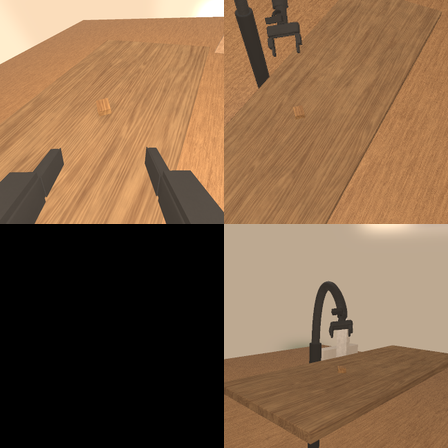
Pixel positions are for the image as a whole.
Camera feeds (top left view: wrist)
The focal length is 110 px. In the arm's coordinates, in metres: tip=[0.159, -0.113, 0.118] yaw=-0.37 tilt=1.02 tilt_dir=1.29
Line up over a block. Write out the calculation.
Block: at (103, 107)
Where the gripper would land if lowered straight down: (119, 177)
Offset right in the image ≈ -0.035 m
Offset up in the image ≈ 0.175 m
Image right, in the arm's axes = (cos(yaw), sin(yaw)) = (cos(-0.37), sin(-0.37)) = (0.932, -0.362)
Image up, in the arm's axes = (-sin(yaw), cos(yaw)) = (0.362, 0.932)
Move = offset right * image right + offset up * image up = -0.035 * (0.932, -0.362) + 0.175 * (0.362, 0.932) = (0.031, 0.176) m
Goal = tip + move = (0.159, -0.113) + (0.031, 0.176) = (0.190, 0.063) m
Length of the move = sqrt(0.031^2 + 0.176^2) = 0.179 m
Lined up already (within 0.02 m)? 0.179 >= 0.02, so no
